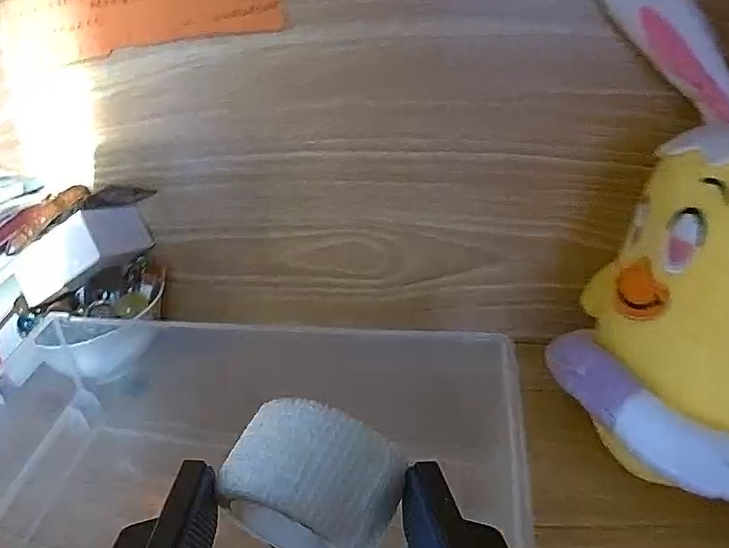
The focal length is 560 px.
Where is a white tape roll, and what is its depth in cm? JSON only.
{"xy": [313, 482], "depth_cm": 10.9}
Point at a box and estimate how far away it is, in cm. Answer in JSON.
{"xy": [75, 444], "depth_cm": 31.9}
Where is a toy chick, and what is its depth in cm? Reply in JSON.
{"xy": [716, 370], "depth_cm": 18.2}
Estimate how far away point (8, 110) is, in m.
0.360
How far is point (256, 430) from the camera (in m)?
0.122
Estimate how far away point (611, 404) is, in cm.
20.8
